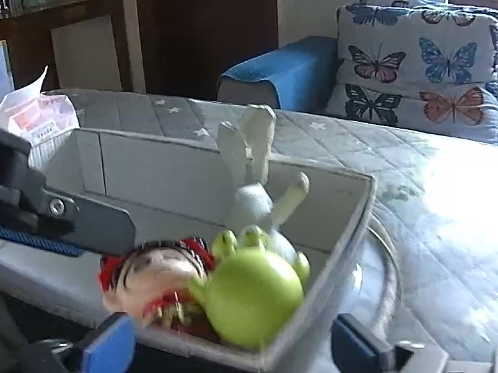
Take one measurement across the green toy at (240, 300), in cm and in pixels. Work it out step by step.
True size ≈ 4.9 cm
Edges: (219, 335), (270, 251)
Apparent size = √((270 − 219)² + (335 − 251)²) = 98 px
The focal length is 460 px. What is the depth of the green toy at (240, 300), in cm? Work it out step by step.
Distance from the camera = focal length × true size ÷ apparent size = 460 × 4.9 ÷ 98 = 23.0 cm
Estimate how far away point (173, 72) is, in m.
2.657
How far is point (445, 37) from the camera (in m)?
1.369
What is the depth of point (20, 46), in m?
2.727
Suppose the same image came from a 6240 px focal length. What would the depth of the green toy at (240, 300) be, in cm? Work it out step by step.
Distance from the camera = focal length × true size ÷ apparent size = 6240 × 4.9 ÷ 98 = 312.0 cm
